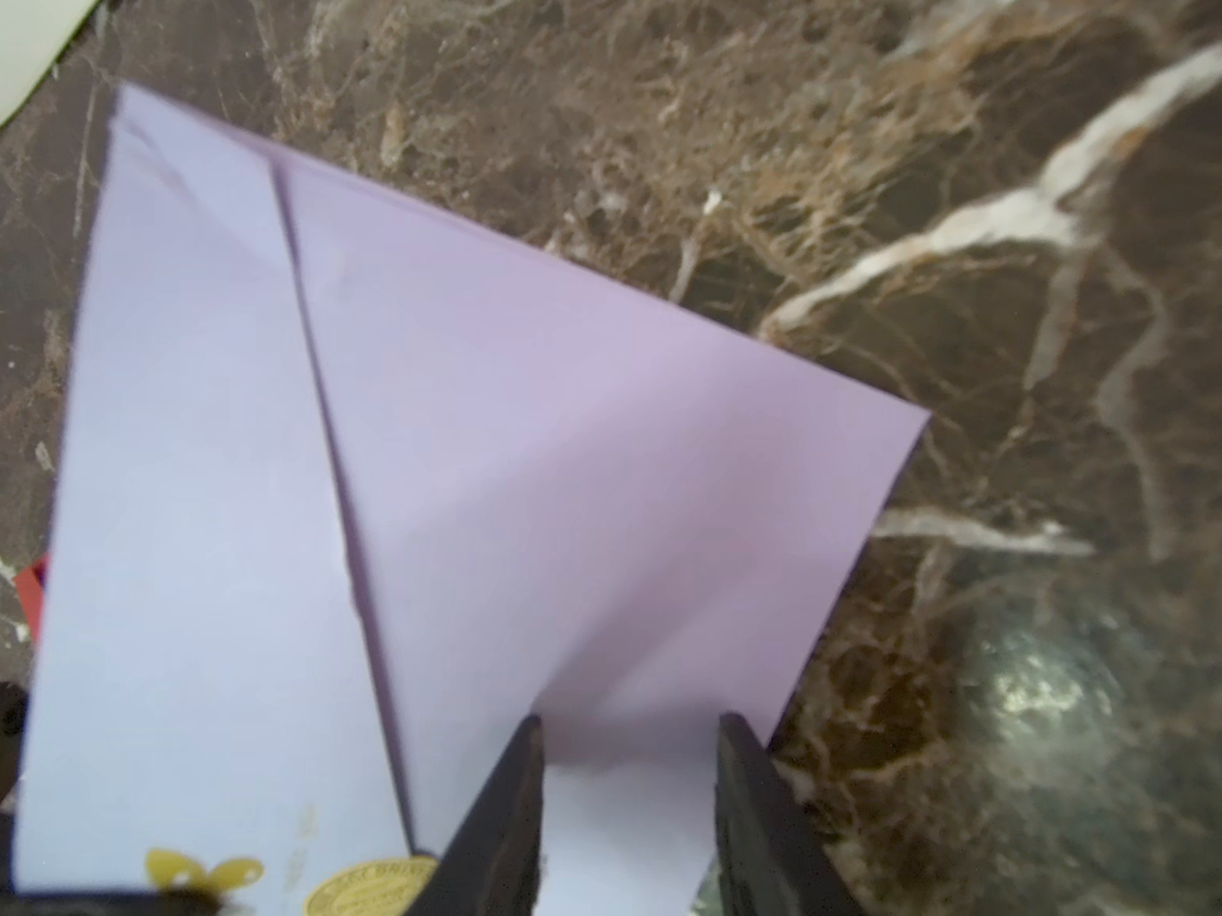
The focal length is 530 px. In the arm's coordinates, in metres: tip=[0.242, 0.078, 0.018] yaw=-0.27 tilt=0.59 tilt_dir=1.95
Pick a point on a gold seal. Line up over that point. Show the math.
Gold seal: at (383, 878)
Where the gripper would land: (640, 732)
Error right in the image ≈ -0.054 m
Error up in the image ≈ -0.036 m
Image right, in the arm's axes = (cos(yaw), sin(yaw)) = (cos(-0.27), sin(-0.27)) = (0.964, -0.267)
Image up, in the arm's axes = (-sin(yaw), cos(yaw)) = (0.267, 0.964)
Move = error right * image right + error up * image up = -0.054 * (0.964, -0.267) + (-0.036) * (0.267, 0.964) = (-0.062, -0.020) m
Goal = tip + move = (0.242, 0.078) + (-0.062, -0.020) = (0.180, 0.058) m
Length of the move = sqrt((-0.062)^2 + (-0.020)^2) = 0.065 m
Lined up already (within 0.02 m)? 0.065 >= 0.02, so no
